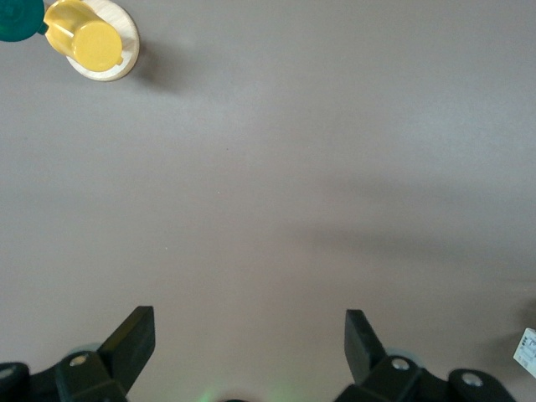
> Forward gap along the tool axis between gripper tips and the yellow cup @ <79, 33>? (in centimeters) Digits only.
26.0
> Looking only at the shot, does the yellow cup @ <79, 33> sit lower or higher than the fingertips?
higher
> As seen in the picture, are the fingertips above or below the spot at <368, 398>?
above
